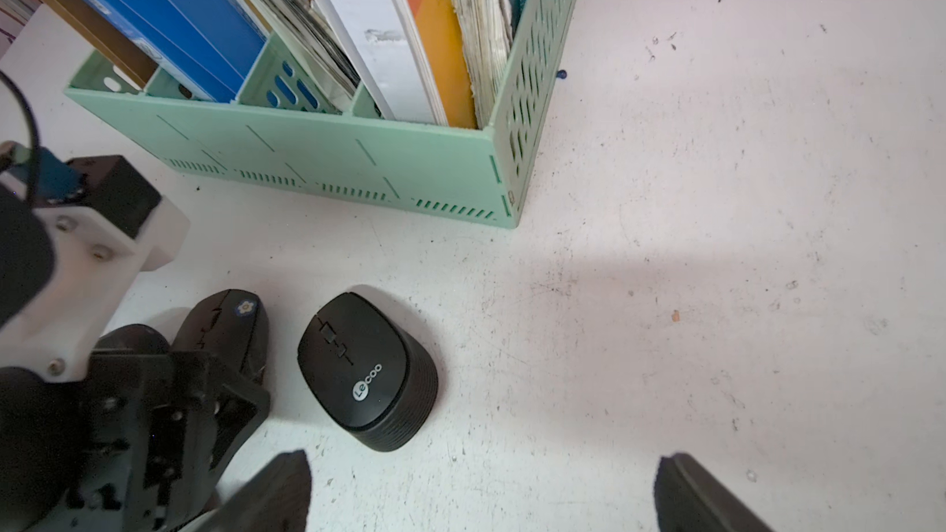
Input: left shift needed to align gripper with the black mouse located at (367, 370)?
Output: yes
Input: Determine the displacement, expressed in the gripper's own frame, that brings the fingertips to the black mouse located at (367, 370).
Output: left: 6.9 cm, down: 6.1 cm and forward: 10.3 cm
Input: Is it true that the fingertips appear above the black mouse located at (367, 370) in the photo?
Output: no
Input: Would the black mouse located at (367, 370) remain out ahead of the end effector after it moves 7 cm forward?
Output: yes
